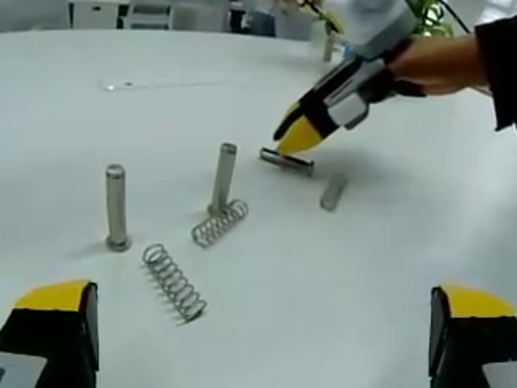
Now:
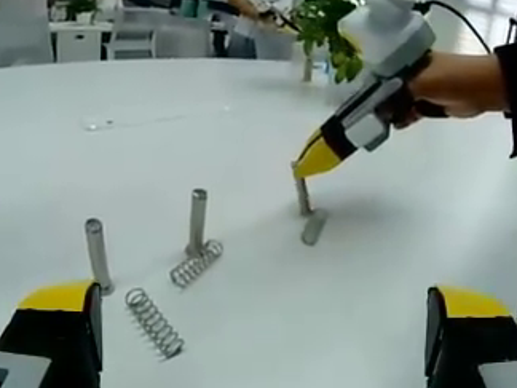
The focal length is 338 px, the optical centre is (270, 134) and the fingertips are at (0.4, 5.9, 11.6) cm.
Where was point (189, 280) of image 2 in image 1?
[211, 239]
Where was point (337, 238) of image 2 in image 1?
[355, 208]
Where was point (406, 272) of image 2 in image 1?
[421, 249]
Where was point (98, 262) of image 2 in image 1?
[116, 214]
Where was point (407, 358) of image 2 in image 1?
[415, 343]
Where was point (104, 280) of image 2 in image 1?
[121, 235]
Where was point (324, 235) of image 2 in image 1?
[343, 203]
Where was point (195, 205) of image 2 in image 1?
[223, 159]
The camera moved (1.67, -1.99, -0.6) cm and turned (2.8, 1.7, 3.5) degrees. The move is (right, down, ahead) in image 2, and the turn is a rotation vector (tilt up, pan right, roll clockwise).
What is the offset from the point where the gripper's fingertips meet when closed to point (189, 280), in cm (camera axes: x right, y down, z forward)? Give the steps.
Same point in image 1: (211, 239)
Lens distortion: too large to triangulate
Depth by eye ≈ 23.2 cm
Right of the camera ≈ -6.1 cm
Down from the camera ≈ 10.9 cm
Offset = (right, down, depth) - fingertips = (-6.1, 10.9, 23.2) - (0.4, 5.9, 11.6) = (-6.5, 5.0, 11.6) cm
Between the fingers? no
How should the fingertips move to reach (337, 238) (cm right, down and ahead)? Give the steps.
Same point in image 1: (355, 208)
Lens distortion: too large to triangulate
Depth by eye ≈ 31.6 cm
Right of the camera ≈ 6.5 cm
Down from the camera ≈ 10.3 cm
Offset = (right, down, depth) - fingertips = (6.5, 10.3, 31.6) - (0.4, 5.9, 11.6) = (6.1, 4.4, 20.0) cm
Between the fingers? no
